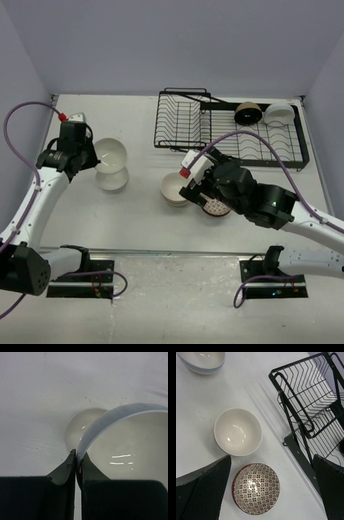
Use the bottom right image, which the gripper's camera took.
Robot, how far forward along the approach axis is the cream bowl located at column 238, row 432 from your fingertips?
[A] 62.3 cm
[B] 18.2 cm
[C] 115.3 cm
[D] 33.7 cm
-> [B] 18.2 cm
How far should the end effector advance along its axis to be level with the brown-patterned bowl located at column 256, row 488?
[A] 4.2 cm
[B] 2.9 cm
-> [A] 4.2 cm
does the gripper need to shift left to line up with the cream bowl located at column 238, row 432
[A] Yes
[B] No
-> [A] Yes
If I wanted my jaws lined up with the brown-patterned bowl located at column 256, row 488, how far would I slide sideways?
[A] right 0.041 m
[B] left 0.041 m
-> [B] left 0.041 m
